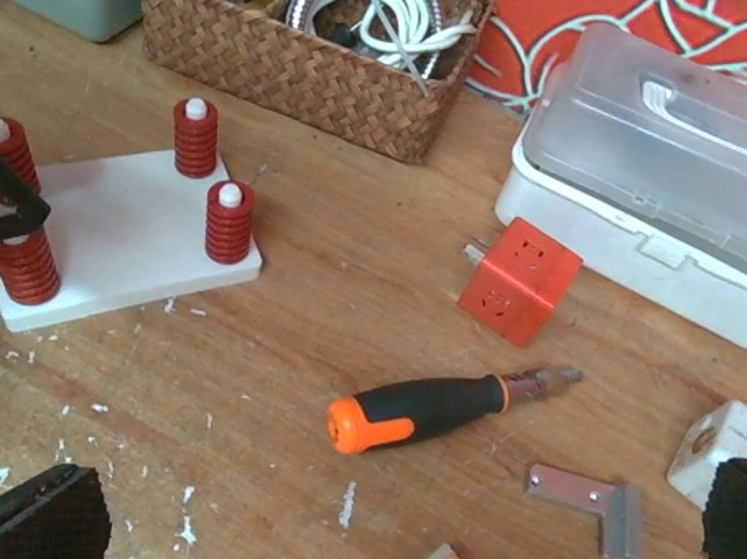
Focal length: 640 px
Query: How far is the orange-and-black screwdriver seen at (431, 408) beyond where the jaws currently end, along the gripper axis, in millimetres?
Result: Approximately 237 millimetres
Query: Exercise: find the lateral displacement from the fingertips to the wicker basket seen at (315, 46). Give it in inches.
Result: 2.9 inches to the left
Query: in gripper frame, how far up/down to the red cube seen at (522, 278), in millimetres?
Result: 127 millimetres down
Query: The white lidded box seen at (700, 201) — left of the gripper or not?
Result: Nope
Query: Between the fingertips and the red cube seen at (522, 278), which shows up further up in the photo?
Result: The red cube seen at (522, 278)
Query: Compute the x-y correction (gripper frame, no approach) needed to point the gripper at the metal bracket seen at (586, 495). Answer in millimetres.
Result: 114 millimetres to the right / 238 millimetres down
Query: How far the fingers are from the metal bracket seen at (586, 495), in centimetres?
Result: Approximately 35.0 centimetres
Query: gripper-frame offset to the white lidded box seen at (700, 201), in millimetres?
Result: 206 millimetres to the right / 87 millimetres down / 359 millimetres forward
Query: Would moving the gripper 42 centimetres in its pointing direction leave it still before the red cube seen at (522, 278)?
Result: Nope
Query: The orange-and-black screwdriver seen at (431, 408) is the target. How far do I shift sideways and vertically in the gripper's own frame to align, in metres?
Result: 0.014 metres to the right / 0.175 metres down
